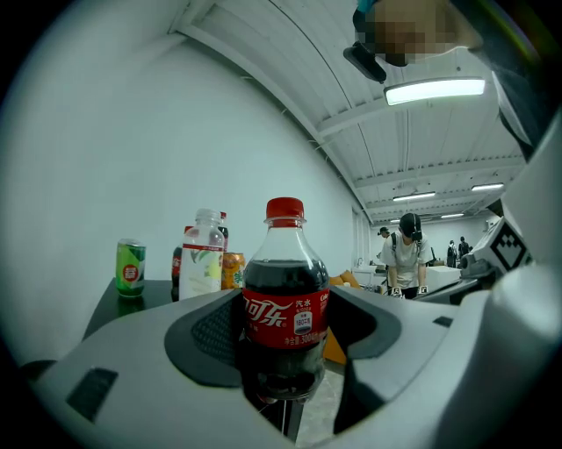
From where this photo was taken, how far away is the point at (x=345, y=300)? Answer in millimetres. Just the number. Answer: 78
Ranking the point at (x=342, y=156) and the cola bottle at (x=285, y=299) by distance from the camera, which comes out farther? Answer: point at (x=342, y=156)
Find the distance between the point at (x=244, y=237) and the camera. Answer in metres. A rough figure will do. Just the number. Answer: 0.79
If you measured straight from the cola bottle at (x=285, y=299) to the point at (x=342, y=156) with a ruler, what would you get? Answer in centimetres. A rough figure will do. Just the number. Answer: 249
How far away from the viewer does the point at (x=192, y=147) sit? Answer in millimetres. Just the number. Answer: 578
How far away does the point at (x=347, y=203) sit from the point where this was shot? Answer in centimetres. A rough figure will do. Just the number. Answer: 257
